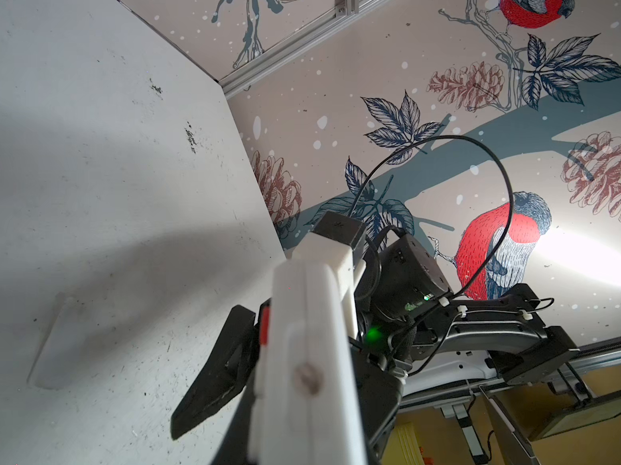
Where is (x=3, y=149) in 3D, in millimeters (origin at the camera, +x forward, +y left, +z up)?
(198, 248, 62)

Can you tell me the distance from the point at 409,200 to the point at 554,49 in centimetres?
44.7

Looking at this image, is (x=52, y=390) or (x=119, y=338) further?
(x=119, y=338)

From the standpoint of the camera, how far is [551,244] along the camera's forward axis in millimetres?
708

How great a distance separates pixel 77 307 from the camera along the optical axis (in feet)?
0.702

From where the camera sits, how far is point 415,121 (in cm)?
73.0

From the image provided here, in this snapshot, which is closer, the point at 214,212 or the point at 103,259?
the point at 103,259

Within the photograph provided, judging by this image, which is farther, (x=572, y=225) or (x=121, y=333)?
(x=572, y=225)

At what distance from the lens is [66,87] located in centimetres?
27.2

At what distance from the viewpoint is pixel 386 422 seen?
157 millimetres

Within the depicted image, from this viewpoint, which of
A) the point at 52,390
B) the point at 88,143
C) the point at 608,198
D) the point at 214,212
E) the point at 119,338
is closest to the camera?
the point at 52,390

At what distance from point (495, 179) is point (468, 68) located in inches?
10.69

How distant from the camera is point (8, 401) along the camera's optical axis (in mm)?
160

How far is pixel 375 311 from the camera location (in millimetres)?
254

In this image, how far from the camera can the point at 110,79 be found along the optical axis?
1.115 feet

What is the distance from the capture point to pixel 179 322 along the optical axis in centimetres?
31.5

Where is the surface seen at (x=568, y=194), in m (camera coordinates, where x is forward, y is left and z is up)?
(0.685, -0.612, 0.085)

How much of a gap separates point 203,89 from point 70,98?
0.400 m

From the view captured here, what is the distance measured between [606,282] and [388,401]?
0.857m

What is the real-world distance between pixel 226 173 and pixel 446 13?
674 millimetres

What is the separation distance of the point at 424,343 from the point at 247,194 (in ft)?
1.638

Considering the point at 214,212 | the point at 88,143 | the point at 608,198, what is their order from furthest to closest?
the point at 608,198, the point at 214,212, the point at 88,143

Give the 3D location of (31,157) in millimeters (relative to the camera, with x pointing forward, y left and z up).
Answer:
(216, 244, 61)
